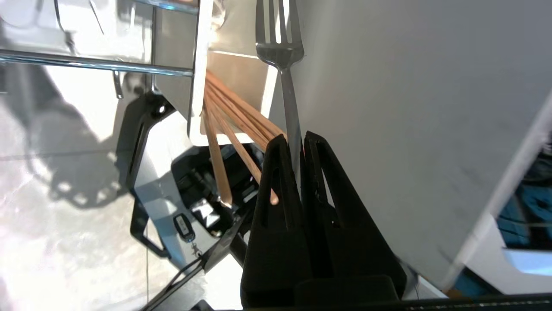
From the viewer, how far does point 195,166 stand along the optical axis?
0.654 metres

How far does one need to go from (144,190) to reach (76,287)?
1.807 ft

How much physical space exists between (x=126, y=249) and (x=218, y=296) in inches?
24.12

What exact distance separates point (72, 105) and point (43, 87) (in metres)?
0.063

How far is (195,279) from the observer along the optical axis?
1.426ft

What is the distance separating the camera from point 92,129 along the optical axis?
724mm

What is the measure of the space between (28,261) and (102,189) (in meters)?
0.275

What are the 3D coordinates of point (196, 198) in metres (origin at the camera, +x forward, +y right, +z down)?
(0.689, -0.197, 0.097)

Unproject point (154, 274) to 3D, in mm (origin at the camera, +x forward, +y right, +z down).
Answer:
(1012, -443, 416)

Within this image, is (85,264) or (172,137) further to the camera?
(85,264)

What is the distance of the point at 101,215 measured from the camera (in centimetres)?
82.6

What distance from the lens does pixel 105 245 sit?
0.871 metres

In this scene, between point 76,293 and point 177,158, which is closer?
point 177,158

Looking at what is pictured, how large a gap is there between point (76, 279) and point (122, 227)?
0.210 metres

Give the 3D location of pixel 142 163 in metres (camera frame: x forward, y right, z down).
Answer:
(0.583, -0.279, 0.007)

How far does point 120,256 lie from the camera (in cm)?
91.3

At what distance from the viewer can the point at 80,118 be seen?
2.300 feet

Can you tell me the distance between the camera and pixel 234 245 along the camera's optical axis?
456 mm

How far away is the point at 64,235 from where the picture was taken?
79.4 centimetres

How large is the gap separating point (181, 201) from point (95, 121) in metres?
0.316
